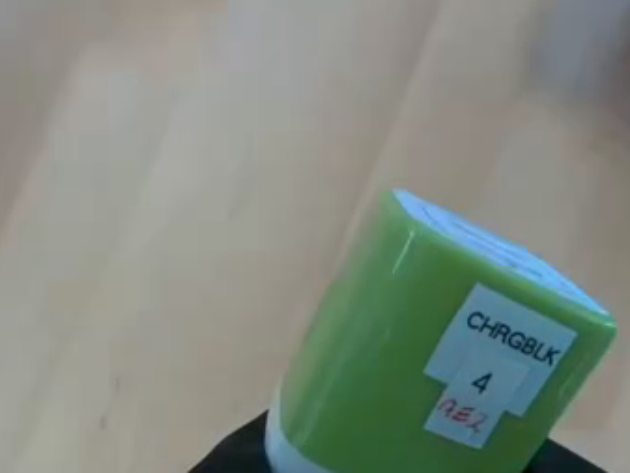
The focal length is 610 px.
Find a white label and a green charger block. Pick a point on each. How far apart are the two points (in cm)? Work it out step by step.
White label: at (464, 414), depth ≈ 7.3 cm
Green charger block: at (457, 344), depth ≈ 7.0 cm
Offset in the image plane ≈ 0.9 cm
Depth offset = 7.3 − 7.0 = 0.3 cm
Straight-line distance = √(offset in the image plane² + depth offset²) = √(0.9² + 0.3²) = 0.9 cm
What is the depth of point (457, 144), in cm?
26.7
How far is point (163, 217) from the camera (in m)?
0.261
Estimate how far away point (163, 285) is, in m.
0.260
